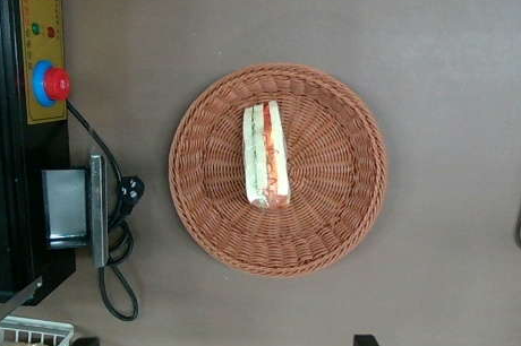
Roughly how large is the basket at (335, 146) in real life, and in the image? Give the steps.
Actual span ~ 28.8 cm
Edge pixels: (170, 170), (385, 170)
Span in the image = 385 - 170 = 215 px
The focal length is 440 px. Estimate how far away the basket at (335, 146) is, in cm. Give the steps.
Distance = focal length * actual span / span in the image = 440 * 28.8 / 215 = 58.9 cm
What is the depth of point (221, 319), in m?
0.686
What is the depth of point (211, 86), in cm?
56.9
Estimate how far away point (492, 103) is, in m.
0.627
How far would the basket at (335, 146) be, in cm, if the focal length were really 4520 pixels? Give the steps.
Distance = focal length * actual span / span in the image = 4520 * 28.8 / 215 = 605.5 cm
